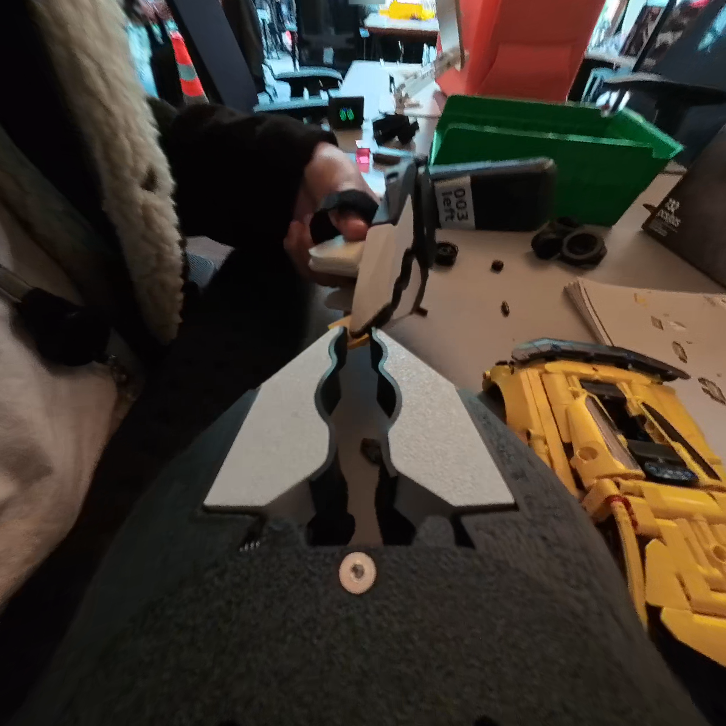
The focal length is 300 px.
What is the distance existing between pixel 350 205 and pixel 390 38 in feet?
10.432

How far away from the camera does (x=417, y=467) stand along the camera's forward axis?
71mm

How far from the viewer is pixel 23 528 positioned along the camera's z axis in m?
0.133

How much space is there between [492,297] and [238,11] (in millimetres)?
3118

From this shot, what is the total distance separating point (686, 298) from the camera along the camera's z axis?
33.4 cm

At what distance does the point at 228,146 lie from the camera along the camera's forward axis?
25.4 cm

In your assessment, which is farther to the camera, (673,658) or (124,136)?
(124,136)

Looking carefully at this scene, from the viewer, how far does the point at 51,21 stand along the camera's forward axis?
11.9 centimetres

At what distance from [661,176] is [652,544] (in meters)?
0.787

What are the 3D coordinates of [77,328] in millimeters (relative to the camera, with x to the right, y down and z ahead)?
(-153, -19, 163)

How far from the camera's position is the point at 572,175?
0.403 metres

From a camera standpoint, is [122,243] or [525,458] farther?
[122,243]

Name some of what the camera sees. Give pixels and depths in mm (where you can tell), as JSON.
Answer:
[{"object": "booklet", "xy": [648, 314], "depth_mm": 314}, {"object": "green bin", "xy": [552, 152]}, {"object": "yellow lego car", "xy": [613, 463], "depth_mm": 147}]

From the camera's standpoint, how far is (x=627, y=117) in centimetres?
47.5

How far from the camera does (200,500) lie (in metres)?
0.064

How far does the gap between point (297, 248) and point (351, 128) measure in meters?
0.651

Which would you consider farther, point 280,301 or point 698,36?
point 698,36

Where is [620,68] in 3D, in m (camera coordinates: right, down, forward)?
(1.876, -2.149, 2.220)
